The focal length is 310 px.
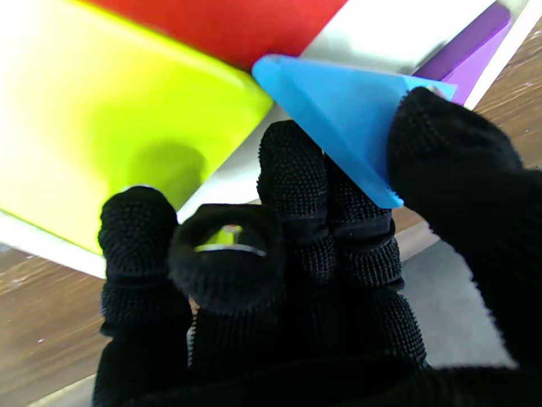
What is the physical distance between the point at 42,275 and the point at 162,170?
0.302 feet

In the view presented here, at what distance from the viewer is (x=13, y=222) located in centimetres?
7.7

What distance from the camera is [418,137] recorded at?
0.237 feet

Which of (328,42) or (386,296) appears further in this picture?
(386,296)

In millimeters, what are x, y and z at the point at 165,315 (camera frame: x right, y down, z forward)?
(-33, 35, 98)

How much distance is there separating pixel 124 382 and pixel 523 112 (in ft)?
0.763

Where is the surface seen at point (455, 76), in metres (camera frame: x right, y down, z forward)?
(0.060, -0.041, 0.097)

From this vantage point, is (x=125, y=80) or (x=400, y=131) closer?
(x=125, y=80)

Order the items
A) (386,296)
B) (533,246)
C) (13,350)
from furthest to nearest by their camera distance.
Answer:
(13,350) → (386,296) → (533,246)

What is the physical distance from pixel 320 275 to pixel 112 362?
0.226 ft

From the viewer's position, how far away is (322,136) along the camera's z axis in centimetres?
8.1

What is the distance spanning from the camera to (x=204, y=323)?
8.3 centimetres

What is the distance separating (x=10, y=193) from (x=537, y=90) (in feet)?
0.733

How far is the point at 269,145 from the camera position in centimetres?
9.2

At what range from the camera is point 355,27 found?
79 mm

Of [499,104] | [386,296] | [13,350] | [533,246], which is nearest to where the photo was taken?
[533,246]

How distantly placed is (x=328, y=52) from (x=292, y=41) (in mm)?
27

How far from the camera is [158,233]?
0.288ft

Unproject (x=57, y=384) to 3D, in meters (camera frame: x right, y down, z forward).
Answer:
(-0.231, 0.196, 0.340)

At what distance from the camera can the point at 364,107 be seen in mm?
84

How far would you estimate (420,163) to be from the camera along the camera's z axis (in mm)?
72

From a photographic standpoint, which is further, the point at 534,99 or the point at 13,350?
the point at 13,350

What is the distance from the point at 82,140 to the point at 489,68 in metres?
0.121
